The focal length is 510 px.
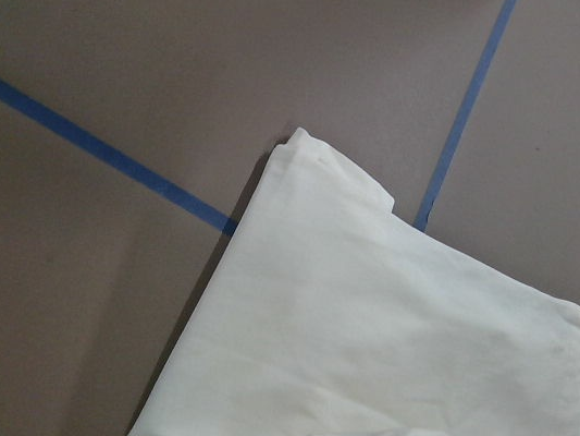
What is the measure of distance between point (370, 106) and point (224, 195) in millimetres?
128

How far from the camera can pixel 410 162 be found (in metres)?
0.37

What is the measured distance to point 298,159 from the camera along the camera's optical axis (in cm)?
33.3

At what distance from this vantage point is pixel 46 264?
0.27m

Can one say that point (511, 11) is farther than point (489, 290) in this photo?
Yes

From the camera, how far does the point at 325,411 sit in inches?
12.17

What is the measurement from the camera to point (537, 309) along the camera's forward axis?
0.38 m

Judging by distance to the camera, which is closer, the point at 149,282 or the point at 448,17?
the point at 149,282

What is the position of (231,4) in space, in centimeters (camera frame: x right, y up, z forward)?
(-3.9, 14.3, 34.0)

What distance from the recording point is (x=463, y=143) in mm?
387

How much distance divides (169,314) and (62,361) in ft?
0.20

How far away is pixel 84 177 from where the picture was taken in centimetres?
28.8

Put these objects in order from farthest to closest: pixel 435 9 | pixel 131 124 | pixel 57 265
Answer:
pixel 435 9, pixel 131 124, pixel 57 265

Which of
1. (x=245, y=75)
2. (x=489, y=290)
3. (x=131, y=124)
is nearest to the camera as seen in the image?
(x=131, y=124)

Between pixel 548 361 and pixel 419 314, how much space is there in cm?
11.5

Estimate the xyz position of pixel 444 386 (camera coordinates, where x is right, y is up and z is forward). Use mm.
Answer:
(104, -113, 339)

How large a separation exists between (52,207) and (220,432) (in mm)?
156

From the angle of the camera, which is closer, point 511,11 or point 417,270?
point 417,270

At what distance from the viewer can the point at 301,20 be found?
1.170 feet

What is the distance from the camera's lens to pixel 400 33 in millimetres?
385

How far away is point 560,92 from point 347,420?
12.90 inches

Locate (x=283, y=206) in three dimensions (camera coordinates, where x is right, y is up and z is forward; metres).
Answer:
(-0.004, 0.007, 0.323)

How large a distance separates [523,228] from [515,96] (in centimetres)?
10.9
